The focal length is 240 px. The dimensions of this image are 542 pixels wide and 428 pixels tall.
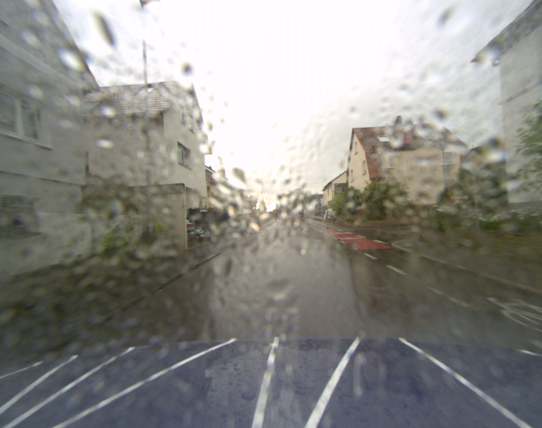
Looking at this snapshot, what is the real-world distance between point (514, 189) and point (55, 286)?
13.3 m

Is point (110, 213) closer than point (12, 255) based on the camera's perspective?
No

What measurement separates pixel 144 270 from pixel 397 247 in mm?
9447

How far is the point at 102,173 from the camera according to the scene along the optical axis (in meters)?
13.3

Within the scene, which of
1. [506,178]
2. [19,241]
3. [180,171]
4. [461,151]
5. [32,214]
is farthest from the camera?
[461,151]

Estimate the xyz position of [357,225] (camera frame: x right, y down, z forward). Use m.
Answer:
(7.68, 1.03, 21.27)

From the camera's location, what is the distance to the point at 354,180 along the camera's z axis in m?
29.2

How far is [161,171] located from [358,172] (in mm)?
21398

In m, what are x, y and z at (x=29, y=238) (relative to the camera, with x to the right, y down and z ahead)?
(-3.89, 0.41, 4.04)

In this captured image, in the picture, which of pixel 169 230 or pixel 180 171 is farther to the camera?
pixel 180 171

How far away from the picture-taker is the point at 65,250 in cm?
496

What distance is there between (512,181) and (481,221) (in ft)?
6.33

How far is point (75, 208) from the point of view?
7.39 metres

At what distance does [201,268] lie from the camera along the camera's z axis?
784cm

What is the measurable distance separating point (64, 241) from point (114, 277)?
5.13 feet

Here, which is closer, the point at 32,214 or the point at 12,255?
the point at 12,255

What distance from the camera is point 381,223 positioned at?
19710mm

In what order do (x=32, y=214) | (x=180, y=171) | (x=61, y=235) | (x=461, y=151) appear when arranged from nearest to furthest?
(x=61, y=235) < (x=32, y=214) < (x=180, y=171) < (x=461, y=151)

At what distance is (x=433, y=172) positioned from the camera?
2259 centimetres

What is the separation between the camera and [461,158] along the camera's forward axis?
2254 cm

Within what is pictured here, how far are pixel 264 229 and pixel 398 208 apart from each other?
46.3 feet

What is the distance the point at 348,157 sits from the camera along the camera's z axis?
3005 centimetres

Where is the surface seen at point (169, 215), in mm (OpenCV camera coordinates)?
(-4251, 76, 10354)
